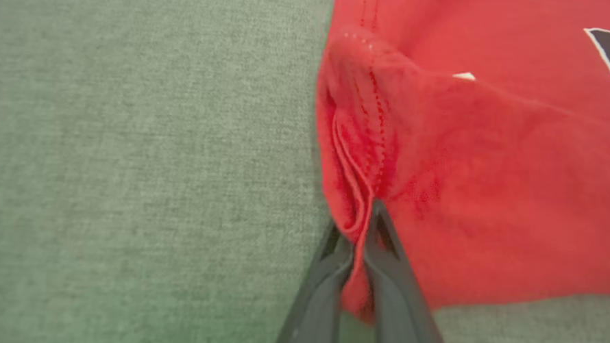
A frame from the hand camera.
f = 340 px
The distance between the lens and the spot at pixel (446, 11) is 0.17 metres.
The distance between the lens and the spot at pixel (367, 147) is 0.11 metres.
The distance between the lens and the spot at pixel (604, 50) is 0.16 metres.
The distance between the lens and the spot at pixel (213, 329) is 0.09 metres.
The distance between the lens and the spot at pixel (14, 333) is 0.09 metres.
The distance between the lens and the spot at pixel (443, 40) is 0.16 metres.
